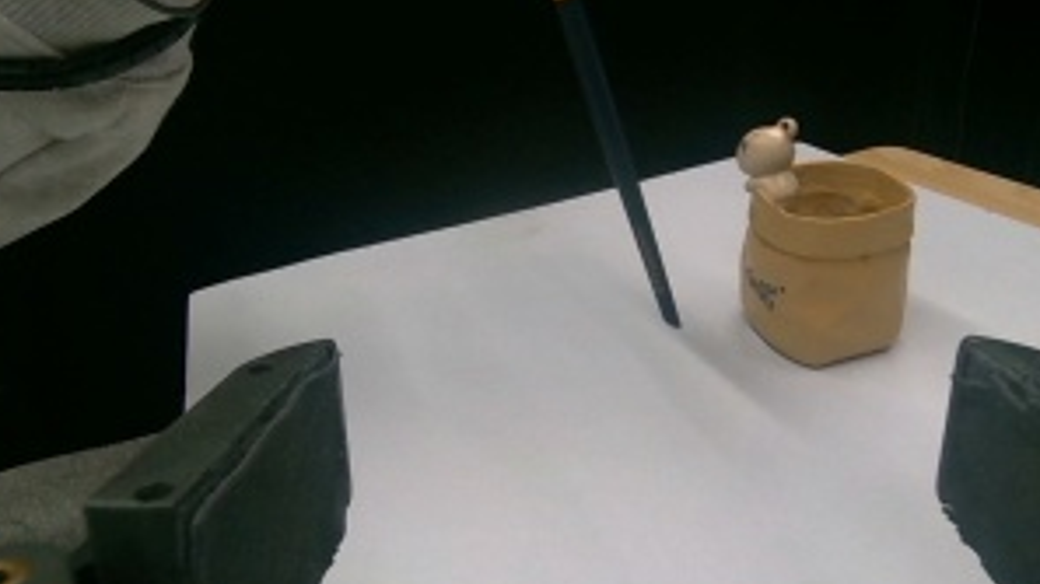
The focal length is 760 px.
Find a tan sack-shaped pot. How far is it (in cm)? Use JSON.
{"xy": [824, 260], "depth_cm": 33.3}
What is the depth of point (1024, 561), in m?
0.08
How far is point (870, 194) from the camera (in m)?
0.37
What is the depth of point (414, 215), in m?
1.20
